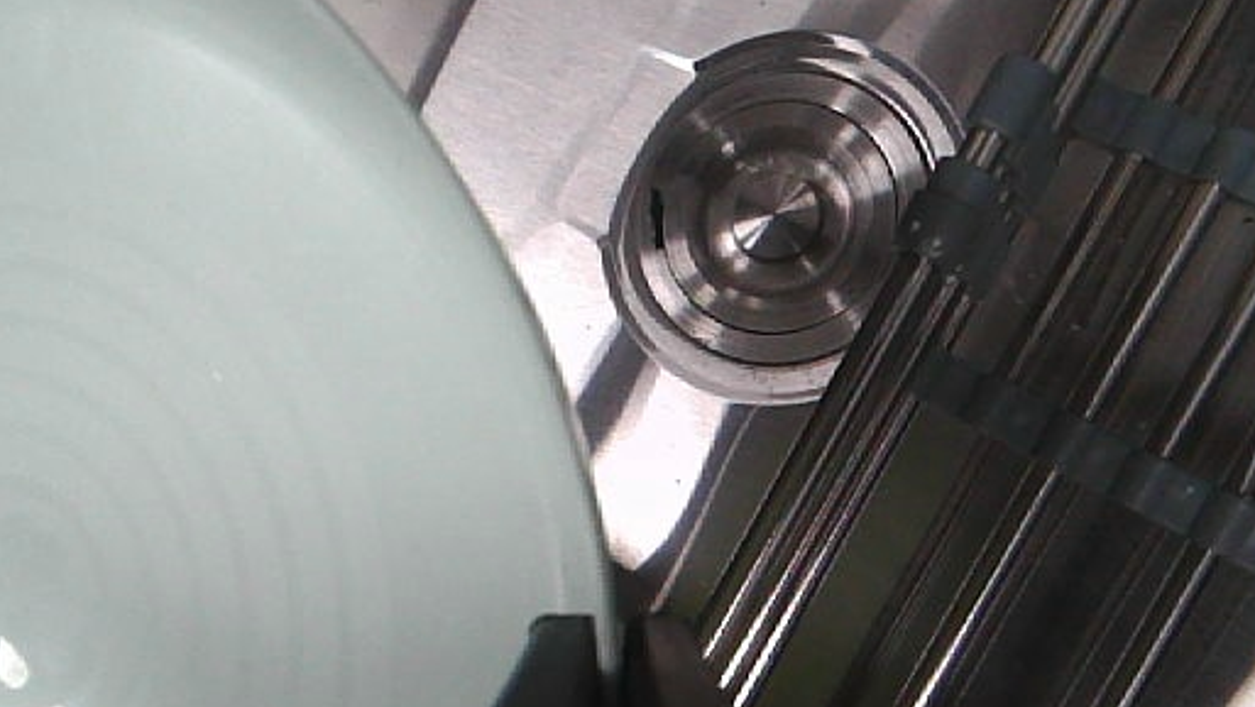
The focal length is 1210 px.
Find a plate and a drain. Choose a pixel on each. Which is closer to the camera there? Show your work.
Plate: pixel (211, 490), depth: about 14.4 cm
Drain: pixel (759, 201), depth: about 43.6 cm
Comparison: 14.4 < 43.6
Closer to the camera: plate
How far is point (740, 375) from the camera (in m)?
0.429
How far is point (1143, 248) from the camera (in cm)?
34.6
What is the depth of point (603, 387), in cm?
44.6
